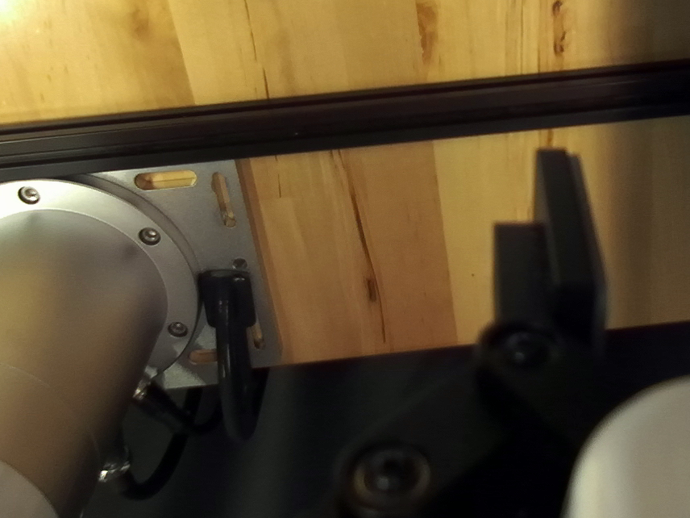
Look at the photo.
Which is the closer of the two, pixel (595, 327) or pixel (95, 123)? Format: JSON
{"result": "pixel (595, 327)"}
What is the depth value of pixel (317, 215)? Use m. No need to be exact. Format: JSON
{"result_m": 0.42}
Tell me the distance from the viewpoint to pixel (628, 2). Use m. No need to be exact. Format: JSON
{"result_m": 0.36}
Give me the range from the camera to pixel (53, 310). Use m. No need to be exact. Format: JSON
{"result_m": 0.36}
